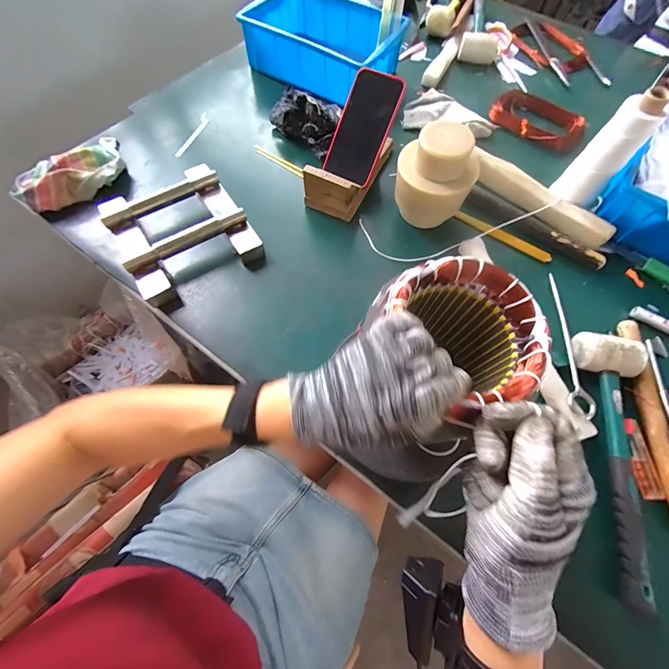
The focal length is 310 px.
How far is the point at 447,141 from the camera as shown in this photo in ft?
1.311

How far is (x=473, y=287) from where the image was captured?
29.5 cm

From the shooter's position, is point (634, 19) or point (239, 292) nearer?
point (239, 292)

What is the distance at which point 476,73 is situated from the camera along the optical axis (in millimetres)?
698

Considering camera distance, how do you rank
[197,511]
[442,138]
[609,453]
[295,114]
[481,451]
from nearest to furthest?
[481,451] → [609,453] → [442,138] → [197,511] → [295,114]

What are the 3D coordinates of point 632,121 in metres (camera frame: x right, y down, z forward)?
(0.383, -0.274, 0.400)

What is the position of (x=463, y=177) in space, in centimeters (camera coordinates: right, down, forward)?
(17.8, -21.7, 43.0)

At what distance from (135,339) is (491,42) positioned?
1157mm

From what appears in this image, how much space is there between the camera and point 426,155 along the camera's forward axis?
415 millimetres

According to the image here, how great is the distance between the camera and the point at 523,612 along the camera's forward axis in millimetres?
180

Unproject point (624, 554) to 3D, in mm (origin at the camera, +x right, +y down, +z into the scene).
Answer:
(295, 224, 316)

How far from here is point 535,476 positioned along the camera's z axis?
0.175m

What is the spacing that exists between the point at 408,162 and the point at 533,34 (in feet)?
2.151

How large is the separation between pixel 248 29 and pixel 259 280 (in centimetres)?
52.6

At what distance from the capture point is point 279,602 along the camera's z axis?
41.9 cm

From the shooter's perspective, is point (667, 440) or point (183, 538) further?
point (183, 538)

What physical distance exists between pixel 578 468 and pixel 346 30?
921mm

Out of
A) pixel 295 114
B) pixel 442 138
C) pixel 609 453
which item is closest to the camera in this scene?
pixel 609 453

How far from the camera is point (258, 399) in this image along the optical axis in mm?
259

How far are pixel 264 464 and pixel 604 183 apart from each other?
70.2 cm

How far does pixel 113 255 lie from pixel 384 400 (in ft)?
1.609

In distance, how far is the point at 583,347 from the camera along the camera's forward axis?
1.267 ft

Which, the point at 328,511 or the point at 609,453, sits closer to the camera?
the point at 609,453
